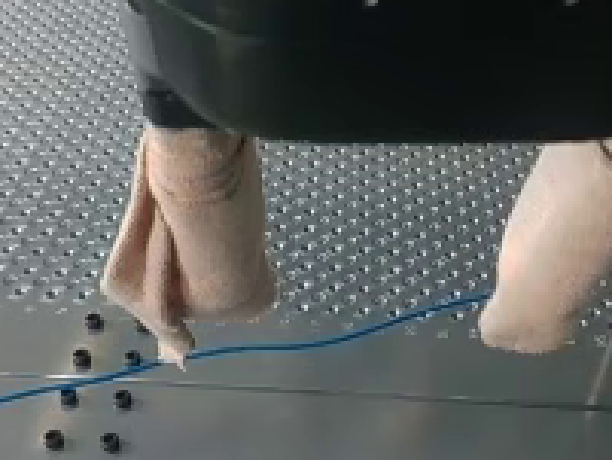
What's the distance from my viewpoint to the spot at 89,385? 21.2 in
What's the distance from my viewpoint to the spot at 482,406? 21.0 in
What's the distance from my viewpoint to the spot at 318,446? 20.0 in
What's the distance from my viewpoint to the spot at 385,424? 20.5 in
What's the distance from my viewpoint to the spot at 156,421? 20.4 in
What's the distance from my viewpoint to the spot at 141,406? 20.8 in
